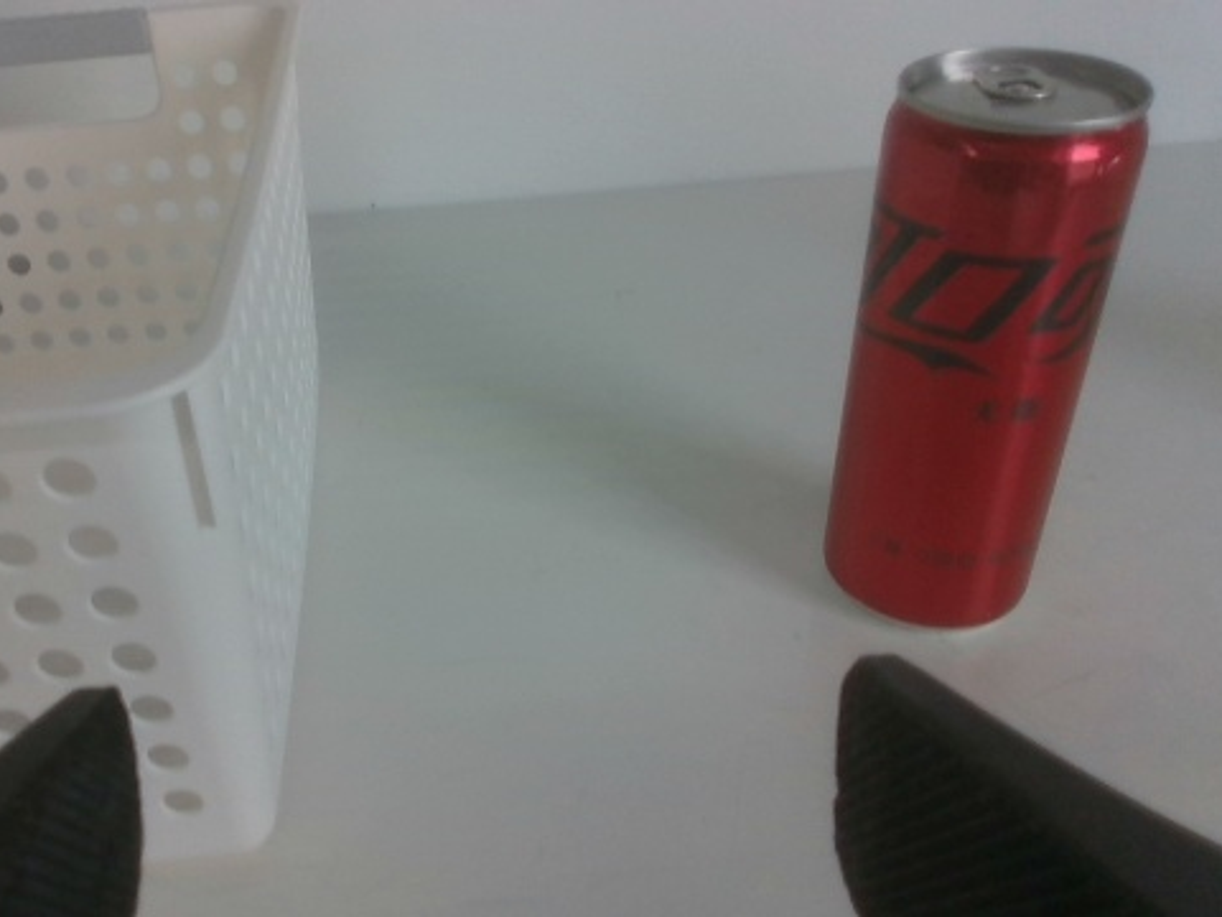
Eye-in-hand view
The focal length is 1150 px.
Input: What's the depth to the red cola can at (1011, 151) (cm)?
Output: 24.1
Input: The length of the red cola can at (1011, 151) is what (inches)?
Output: 5.8
